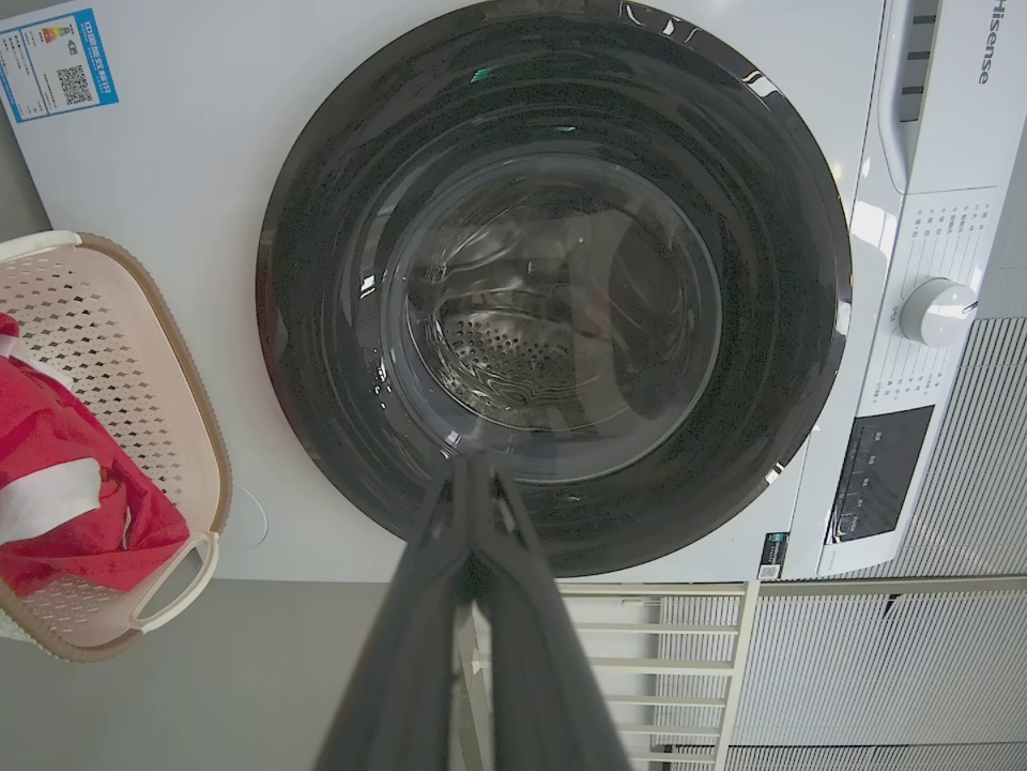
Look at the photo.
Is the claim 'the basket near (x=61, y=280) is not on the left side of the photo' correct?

No

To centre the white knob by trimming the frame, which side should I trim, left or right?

Left

